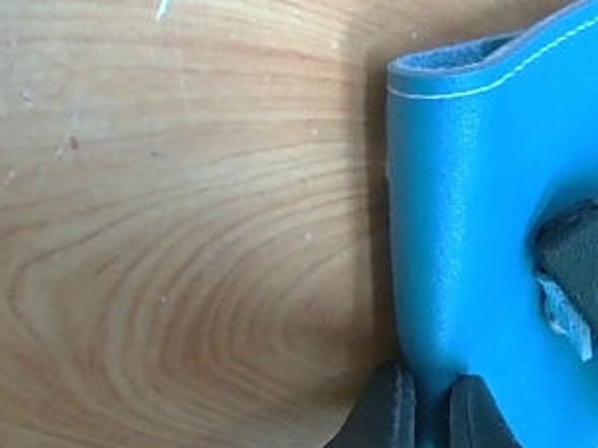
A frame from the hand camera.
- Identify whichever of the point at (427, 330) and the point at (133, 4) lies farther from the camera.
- The point at (427, 330) is the farther one.
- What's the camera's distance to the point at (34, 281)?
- Its depth is about 10.3 centimeters.
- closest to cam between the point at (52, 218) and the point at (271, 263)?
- It's the point at (52, 218).
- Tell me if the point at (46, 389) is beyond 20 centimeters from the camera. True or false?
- false
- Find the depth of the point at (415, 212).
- Its depth is about 12.7 centimeters.
